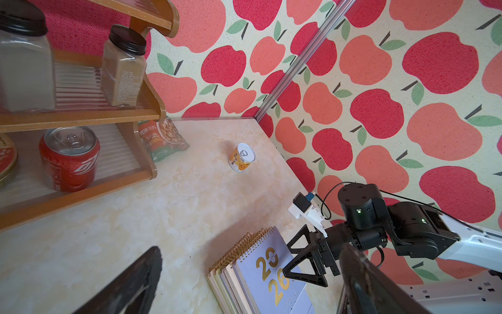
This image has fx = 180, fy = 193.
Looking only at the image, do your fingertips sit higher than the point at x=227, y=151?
No.
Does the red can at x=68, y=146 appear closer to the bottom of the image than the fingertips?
No.
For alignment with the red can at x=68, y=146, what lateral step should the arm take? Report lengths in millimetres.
From here, 252 millimetres to the left.
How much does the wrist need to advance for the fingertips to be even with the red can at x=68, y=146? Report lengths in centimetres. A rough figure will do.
Around 16 centimetres forward.
